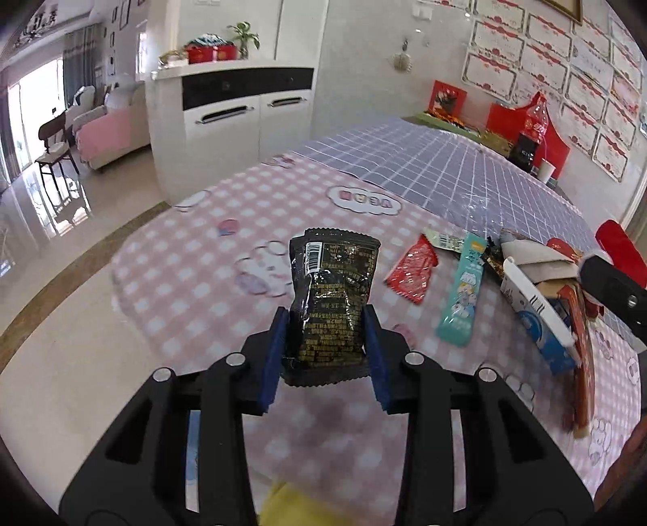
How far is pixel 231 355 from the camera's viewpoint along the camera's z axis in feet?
0.250

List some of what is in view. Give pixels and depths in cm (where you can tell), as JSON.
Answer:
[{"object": "white cabinet", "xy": [239, 121], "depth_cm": 102.2}, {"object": "blue-white carton", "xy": [538, 320]}, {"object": "black snack packet", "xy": [333, 302], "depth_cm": 12.1}, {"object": "pink checked tablecloth", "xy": [194, 259], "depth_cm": 20.1}, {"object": "teal sachet", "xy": [463, 293], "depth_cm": 19.8}, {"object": "cola bottle", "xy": [536, 121]}]

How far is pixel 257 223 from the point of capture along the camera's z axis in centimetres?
24.9

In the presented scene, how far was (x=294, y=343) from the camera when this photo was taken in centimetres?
10.9

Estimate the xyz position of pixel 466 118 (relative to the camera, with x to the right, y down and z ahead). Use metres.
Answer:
(0.725, -0.673, 0.997)

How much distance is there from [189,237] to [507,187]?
2.198 feet

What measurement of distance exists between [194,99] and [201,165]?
0.311m

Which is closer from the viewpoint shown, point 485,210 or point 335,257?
point 335,257

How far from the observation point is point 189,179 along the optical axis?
0.972 metres

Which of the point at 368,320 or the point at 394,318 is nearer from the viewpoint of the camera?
the point at 368,320

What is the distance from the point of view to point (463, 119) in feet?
3.288

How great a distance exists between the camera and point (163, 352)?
0.136 meters

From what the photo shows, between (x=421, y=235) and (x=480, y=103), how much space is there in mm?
1171

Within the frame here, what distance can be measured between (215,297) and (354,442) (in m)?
0.143

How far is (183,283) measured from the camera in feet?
0.595

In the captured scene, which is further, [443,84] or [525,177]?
[443,84]

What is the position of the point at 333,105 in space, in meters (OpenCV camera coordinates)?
(0.055, -0.887, 1.352)

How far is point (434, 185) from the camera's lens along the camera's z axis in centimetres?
38.6
